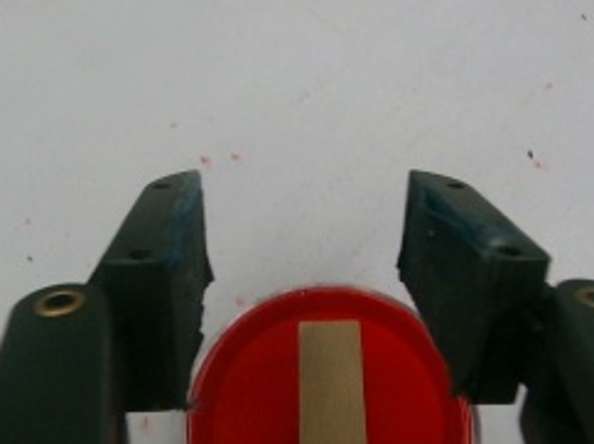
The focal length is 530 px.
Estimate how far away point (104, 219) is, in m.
0.198
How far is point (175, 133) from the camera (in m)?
0.213
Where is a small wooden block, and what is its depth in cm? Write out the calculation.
Location: (332, 428)
Edge pixels: (300, 401), (364, 401)
Size in the image = 364 - 300 = 64 px
True size ≈ 1.6 cm
Distance from the camera = focal length * true size / size in the image = 530 * 1.6 / 64 = 13.2 cm
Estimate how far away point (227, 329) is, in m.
0.155
